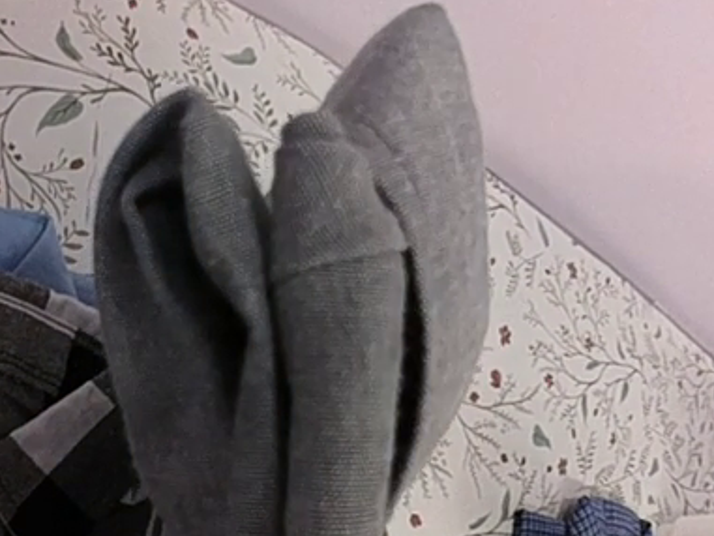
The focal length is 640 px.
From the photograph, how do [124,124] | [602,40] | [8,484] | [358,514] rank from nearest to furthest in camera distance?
[358,514], [8,484], [124,124], [602,40]

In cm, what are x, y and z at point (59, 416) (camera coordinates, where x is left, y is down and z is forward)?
(10.7, 5.3, 20.9)

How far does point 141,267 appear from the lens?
7.7 cm

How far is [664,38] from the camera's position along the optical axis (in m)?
0.395

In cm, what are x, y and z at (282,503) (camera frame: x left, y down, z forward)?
(0.8, 2.5, 6.4)

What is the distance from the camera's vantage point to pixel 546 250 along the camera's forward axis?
59.5 centimetres

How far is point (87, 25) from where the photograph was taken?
336 mm

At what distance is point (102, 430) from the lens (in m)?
0.221

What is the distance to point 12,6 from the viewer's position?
30.6cm

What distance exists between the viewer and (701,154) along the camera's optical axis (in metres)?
0.500

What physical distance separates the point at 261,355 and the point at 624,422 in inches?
26.42

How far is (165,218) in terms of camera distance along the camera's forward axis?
77 mm

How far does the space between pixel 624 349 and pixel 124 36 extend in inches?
23.11

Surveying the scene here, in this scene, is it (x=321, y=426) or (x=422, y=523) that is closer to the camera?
(x=321, y=426)

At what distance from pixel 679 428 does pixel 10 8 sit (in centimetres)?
83.4

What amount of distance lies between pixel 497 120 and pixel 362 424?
1.589 ft

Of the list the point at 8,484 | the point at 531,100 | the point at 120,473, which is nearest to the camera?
the point at 8,484

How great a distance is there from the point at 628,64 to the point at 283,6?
0.251 meters

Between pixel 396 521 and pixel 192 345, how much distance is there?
0.371 meters

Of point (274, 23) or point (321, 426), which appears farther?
point (274, 23)

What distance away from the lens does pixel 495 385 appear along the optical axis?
503 mm

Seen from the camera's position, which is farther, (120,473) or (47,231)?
(47,231)

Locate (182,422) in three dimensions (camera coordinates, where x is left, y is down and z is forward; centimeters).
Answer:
(2.2, 1.9, 7.7)
